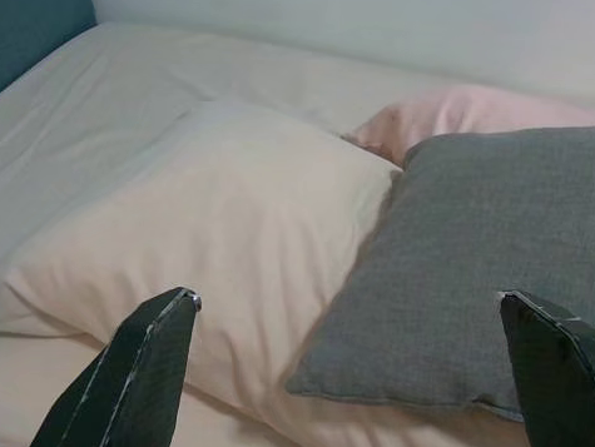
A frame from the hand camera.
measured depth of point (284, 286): 41.9 centimetres.
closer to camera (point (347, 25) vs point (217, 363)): Point (217, 363).
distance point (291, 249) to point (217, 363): 11.3 centimetres.
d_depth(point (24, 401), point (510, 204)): 11.7 centimetres.
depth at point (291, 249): 43.8 centimetres.
